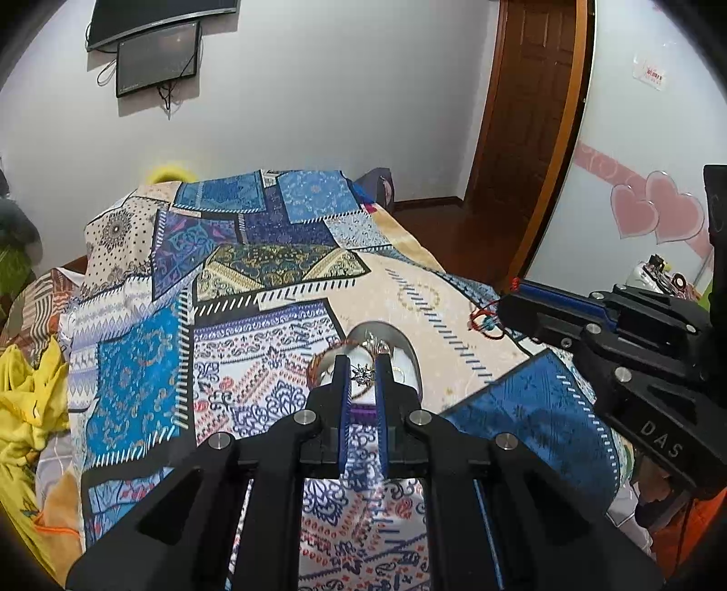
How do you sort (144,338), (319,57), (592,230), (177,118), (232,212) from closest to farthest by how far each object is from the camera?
(144,338) < (232,212) < (592,230) < (177,118) < (319,57)

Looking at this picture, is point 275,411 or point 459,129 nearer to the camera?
point 275,411

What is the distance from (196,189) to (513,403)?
0.83 metres

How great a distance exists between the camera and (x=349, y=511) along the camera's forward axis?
0.527ft

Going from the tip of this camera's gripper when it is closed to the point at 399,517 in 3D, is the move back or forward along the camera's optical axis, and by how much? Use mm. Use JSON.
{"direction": "forward", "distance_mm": 24}

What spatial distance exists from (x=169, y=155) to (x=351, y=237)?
108.5 centimetres

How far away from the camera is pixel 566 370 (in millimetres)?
248

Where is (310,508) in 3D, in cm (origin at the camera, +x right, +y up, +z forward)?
(-3.9, -15.5, 15.4)

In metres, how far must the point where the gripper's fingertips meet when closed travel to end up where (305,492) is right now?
0.13

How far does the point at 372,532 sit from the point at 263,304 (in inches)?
10.54

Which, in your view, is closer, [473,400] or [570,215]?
[473,400]

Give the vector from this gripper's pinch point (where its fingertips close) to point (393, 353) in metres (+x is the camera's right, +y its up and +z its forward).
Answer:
(0.027, -0.021, 0.123)

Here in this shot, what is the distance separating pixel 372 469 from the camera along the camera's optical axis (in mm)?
188

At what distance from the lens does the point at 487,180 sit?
1822mm

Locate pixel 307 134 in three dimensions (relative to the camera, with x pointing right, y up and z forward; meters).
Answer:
(-0.301, 0.839, 1.293)

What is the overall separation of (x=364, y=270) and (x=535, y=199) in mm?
1640

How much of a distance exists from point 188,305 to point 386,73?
5.291 ft

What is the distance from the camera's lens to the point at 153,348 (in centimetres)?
24.2

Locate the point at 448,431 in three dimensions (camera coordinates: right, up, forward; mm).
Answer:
(25, -40, 72)

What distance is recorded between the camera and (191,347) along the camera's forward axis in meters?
0.26

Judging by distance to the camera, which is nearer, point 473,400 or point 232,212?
point 473,400

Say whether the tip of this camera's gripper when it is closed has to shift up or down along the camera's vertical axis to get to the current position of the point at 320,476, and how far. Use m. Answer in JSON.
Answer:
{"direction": "down", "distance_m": 0.017}

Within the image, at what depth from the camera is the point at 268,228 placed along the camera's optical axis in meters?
0.62

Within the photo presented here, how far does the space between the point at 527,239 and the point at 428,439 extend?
1.28 meters

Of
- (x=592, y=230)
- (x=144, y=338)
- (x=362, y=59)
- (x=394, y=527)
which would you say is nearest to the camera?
(x=394, y=527)

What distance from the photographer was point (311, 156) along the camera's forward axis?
1.39 meters

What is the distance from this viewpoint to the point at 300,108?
117.1cm
